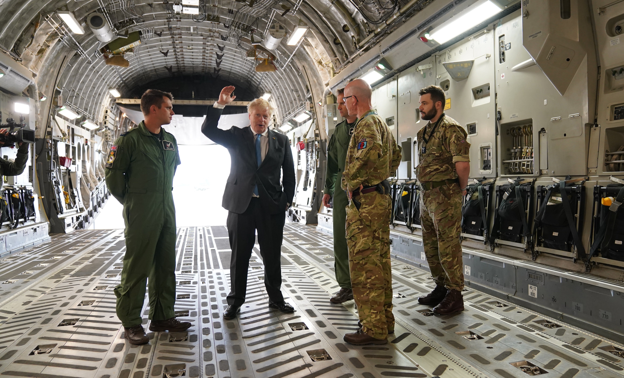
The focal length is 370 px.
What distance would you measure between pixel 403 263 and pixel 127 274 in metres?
4.22

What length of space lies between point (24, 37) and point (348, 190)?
861cm

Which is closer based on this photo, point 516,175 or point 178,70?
point 516,175

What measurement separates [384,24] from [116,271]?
19.8 ft

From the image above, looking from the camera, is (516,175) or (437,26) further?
(437,26)

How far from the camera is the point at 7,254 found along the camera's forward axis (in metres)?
6.90

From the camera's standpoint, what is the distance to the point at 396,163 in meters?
3.33

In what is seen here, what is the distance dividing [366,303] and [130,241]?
1914mm

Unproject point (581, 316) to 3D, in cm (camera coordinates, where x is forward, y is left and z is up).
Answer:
(332, -239, -113)

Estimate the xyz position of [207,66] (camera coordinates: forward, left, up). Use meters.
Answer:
(16.67, 4.66, 5.45)

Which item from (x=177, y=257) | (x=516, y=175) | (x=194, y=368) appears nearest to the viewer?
(x=194, y=368)

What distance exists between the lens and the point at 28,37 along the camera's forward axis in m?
7.91

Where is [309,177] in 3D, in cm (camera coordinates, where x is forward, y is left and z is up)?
(1215, 7, 37)

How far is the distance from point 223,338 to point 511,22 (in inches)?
184

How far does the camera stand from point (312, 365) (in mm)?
2545

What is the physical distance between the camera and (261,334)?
3.10m

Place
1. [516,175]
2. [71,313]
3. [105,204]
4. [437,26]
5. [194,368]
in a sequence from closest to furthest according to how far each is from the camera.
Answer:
[194,368]
[71,313]
[516,175]
[437,26]
[105,204]

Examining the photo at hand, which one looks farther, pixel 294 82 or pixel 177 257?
pixel 294 82

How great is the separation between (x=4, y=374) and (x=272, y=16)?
8915 millimetres

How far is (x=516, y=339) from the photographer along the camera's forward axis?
2994 millimetres

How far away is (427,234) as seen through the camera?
12.8 ft

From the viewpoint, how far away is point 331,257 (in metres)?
6.47

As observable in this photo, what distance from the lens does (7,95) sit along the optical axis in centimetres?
795
